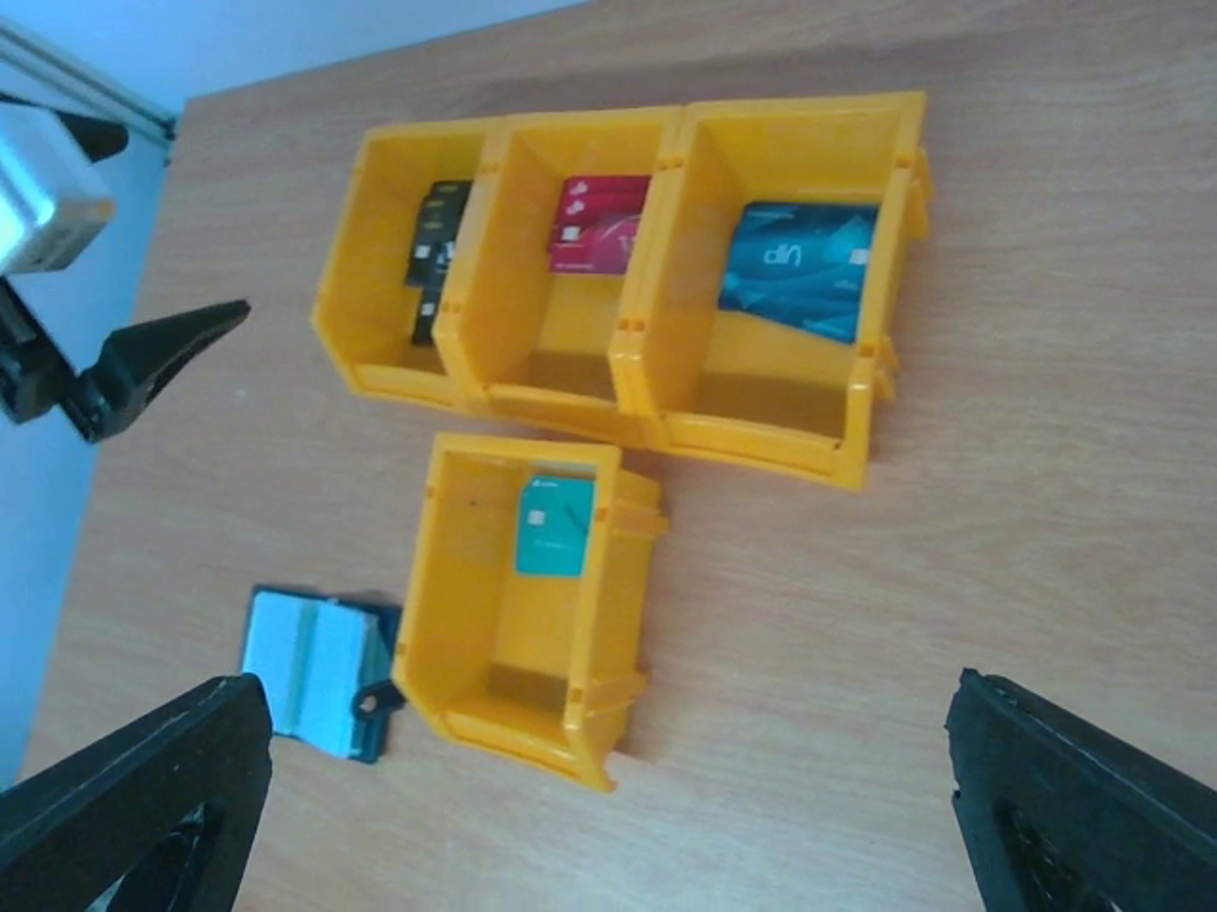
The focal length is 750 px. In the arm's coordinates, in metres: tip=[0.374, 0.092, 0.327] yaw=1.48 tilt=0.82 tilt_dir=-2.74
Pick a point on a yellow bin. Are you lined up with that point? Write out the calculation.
Yellow bin: at (514, 660)
Where the gripper would land if lowered vertically: (903, 661)
Gap right in the picture ~ -0.227 m
Gap up in the picture ~ -0.002 m
Picture right, in the arm's axes = (cos(yaw), sin(yaw)) = (cos(1.48), sin(1.48)) = (0.091, 0.996)
Picture up, in the arm's axes = (-sin(yaw), cos(yaw)) = (-0.996, 0.091)
Move = gap right * picture right + gap up * picture up = -0.227 * (0.091, 0.996) + (-0.002) * (-0.996, 0.091) = (-0.019, -0.226) m
New position = tip + move = (0.374, 0.092) + (-0.019, -0.226) = (0.355, -0.134) m
Distance to move = sqrt((-0.019)**2 + (-0.226)**2) = 0.227 m
Lined up (within 0.02 m)? 0.227 >= 0.02, so no
